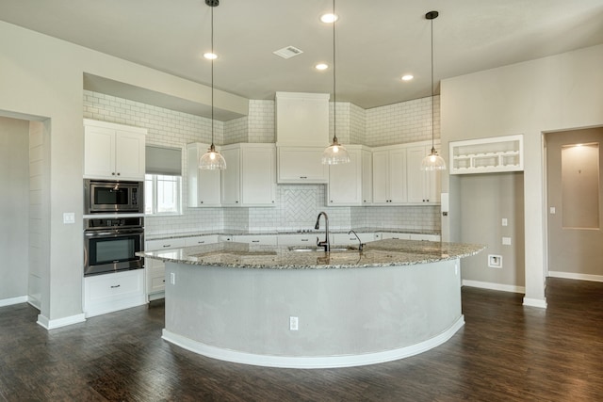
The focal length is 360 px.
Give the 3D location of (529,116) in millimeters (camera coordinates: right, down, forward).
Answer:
(3190, -1184, 5047)

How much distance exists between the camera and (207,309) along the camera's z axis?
3.49 metres

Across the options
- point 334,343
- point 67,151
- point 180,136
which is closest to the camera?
point 334,343

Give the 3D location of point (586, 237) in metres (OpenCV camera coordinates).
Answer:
(5.26, 0.68, 6.67)

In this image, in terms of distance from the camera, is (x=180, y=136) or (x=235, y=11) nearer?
(x=235, y=11)

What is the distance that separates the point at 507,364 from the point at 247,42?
4.40m

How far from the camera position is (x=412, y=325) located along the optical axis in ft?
11.2

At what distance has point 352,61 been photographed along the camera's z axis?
5.05 meters

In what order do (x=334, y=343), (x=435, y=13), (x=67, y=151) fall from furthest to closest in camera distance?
(x=67, y=151), (x=435, y=13), (x=334, y=343)

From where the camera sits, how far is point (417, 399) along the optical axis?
266 cm

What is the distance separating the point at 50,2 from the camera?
3553 mm

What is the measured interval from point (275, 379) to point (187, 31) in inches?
149

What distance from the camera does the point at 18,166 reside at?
5.44 metres

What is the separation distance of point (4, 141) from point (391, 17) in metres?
5.62

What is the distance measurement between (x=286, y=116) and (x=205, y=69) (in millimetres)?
1658

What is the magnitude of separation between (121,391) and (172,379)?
38 cm

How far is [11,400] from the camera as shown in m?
2.73

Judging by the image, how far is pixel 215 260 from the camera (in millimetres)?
3111

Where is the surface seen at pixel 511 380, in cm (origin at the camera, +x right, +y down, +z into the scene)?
(169, 145, 292)

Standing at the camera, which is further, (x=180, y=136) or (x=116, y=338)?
(x=180, y=136)

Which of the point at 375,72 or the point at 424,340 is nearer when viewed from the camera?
the point at 424,340

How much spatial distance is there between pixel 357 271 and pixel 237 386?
137 cm

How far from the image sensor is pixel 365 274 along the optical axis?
10.7 ft
